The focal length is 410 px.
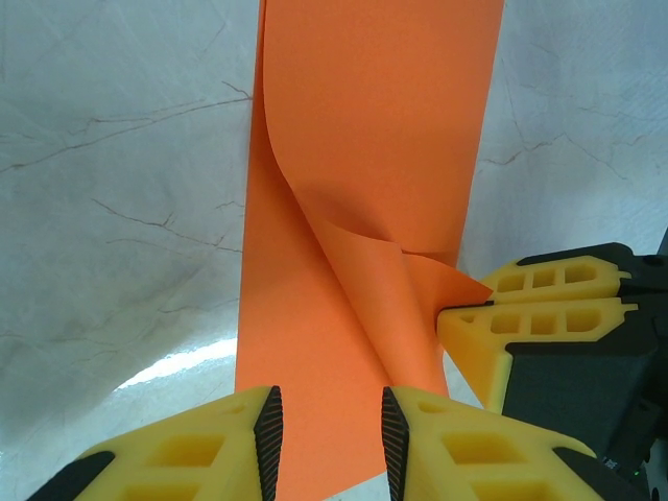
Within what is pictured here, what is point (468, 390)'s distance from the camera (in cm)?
19.6

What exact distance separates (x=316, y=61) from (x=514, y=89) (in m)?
0.10

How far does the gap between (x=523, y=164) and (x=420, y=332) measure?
3.82 inches

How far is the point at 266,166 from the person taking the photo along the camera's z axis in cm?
11.3

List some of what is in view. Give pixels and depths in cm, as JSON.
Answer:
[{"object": "flat paper", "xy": [314, 346], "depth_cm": 13.5}]

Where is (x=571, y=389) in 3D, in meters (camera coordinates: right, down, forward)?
(0.075, 0.042, 0.125)

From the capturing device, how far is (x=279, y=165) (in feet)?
0.38

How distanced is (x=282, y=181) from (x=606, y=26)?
204 millimetres

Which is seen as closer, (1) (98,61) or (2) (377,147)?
(1) (98,61)

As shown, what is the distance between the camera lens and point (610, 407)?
12.2 centimetres

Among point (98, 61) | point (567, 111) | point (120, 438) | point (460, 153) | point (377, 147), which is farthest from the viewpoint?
point (567, 111)

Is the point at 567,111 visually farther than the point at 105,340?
Yes

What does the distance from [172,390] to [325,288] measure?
0.176 ft

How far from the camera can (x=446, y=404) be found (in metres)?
0.08

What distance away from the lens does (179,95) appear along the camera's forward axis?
0.317 feet

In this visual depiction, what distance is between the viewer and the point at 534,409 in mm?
135

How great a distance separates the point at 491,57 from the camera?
159 mm

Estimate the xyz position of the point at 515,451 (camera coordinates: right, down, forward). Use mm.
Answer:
(29, 31, 62)
